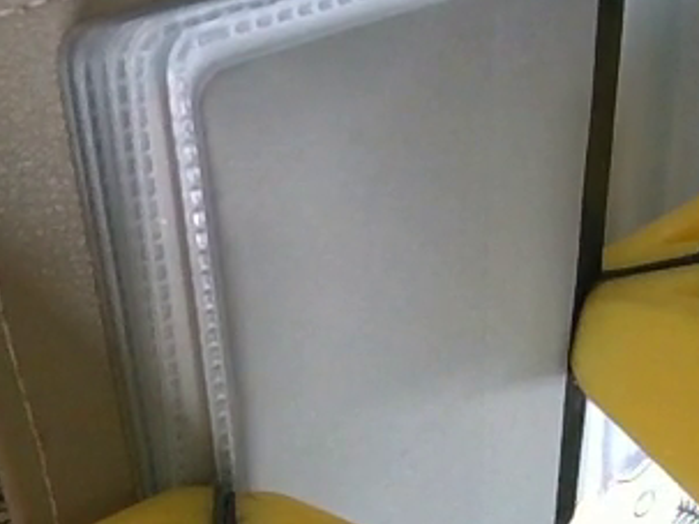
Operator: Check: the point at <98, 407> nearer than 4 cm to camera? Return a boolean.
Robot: false
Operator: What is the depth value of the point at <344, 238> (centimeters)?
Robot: approximately 9 cm
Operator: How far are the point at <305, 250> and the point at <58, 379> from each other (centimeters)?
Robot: approximately 3 cm
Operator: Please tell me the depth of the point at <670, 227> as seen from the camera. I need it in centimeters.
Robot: approximately 12 cm
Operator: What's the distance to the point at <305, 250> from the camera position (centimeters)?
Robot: approximately 9 cm
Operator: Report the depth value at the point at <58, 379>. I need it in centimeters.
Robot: approximately 8 cm
